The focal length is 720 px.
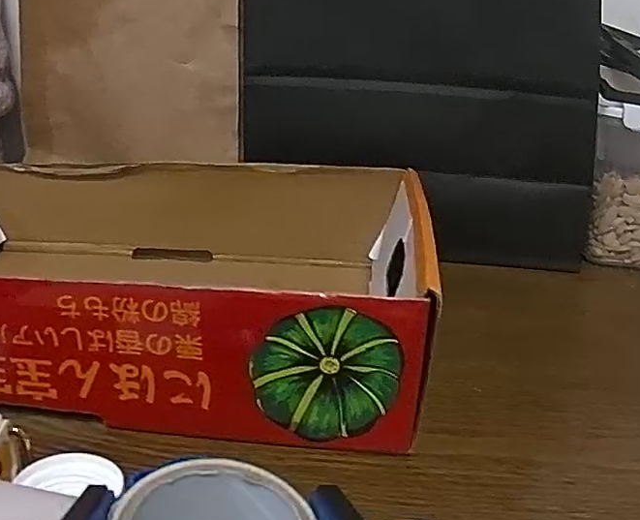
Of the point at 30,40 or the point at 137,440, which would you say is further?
the point at 30,40

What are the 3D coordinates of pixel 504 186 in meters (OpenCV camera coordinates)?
(0.133, -0.054, 0.505)

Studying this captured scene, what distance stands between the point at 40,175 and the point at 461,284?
0.309 meters

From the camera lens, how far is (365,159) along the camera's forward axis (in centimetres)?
51.3

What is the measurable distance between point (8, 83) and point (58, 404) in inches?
15.80

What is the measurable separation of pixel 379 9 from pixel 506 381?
10.70 inches

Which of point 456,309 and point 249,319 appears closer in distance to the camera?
point 249,319

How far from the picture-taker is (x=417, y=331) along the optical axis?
266mm

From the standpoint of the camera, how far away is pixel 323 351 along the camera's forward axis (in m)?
0.272

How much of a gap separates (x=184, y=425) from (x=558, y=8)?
0.375 meters

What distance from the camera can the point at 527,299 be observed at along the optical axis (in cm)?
46.0

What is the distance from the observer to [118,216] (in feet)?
1.650

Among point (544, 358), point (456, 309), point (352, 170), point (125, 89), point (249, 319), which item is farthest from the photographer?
point (125, 89)

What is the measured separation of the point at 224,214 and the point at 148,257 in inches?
2.51

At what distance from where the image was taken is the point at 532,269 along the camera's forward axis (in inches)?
20.17

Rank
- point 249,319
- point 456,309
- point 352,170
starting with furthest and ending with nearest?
point 352,170
point 456,309
point 249,319

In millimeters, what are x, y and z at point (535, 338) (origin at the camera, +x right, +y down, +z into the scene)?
(126, 43, 402)

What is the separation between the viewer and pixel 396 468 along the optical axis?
11.09 inches

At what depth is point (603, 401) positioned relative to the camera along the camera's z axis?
0.336 metres

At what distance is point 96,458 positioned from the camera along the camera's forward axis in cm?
24.9

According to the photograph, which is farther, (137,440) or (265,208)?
(265,208)

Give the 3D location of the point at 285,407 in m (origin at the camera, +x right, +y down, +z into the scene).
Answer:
(-0.013, 0.058, 0.283)

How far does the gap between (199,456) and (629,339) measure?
0.888 feet
